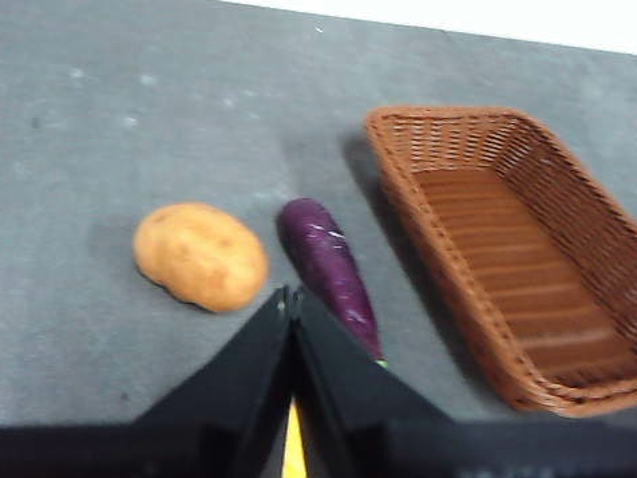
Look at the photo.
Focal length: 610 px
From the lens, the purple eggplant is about 43.8 centimetres away.
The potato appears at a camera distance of 38.0 centimetres.
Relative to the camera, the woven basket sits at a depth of 48.0 centimetres.
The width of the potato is 6.3 centimetres.
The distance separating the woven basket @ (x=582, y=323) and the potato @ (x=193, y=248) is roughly 31.5 centimetres.
